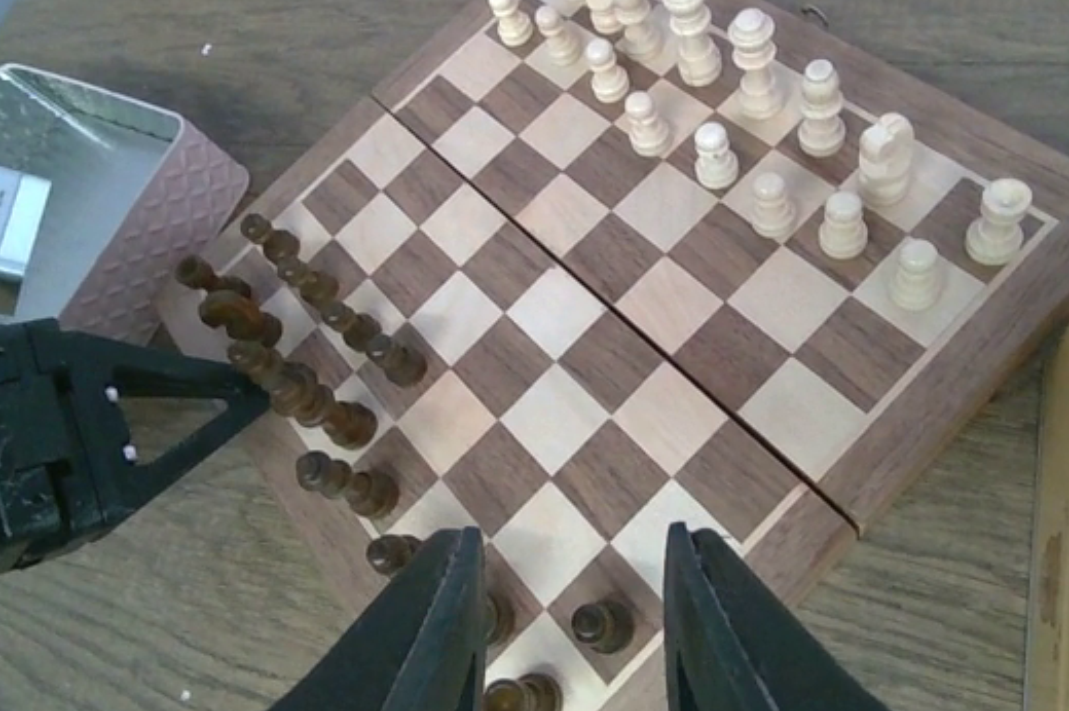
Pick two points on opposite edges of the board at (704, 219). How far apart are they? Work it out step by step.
Real size: about 14.1 cm
Opposite edges: (622, 313), (855, 50)
Size in pixels = sqrt((855 - 622)^2 + (313 - 50)^2) = 351 px
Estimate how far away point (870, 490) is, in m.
0.246
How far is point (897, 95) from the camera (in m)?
0.303
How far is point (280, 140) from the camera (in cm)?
43.3
